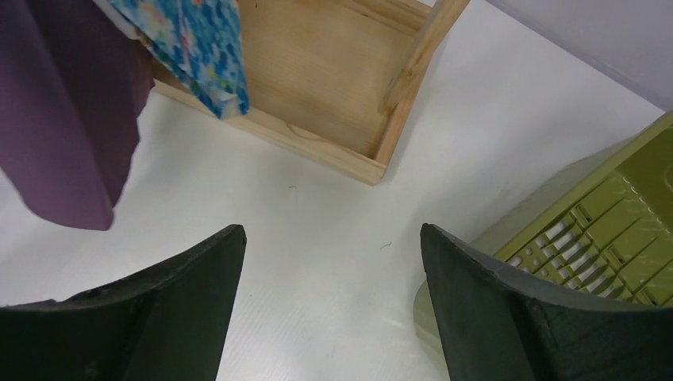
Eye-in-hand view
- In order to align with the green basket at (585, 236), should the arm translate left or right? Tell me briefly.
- Right, judging by the image.
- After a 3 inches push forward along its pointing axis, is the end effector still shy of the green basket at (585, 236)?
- Yes.
